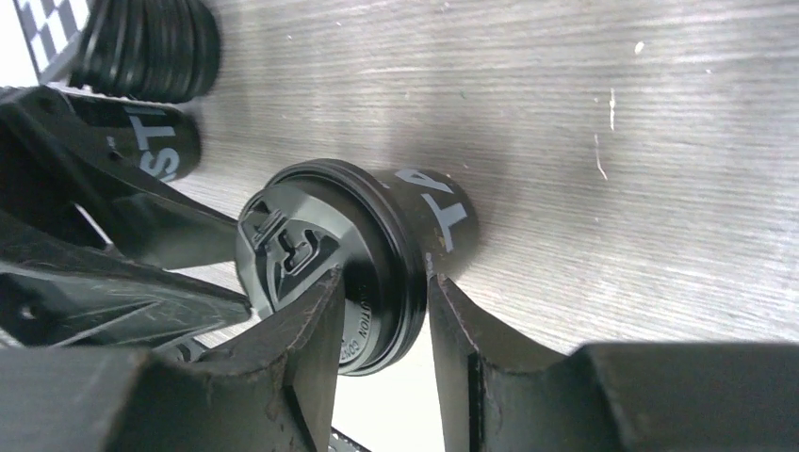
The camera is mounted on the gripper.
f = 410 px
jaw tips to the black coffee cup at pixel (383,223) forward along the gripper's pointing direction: 0.9 cm.
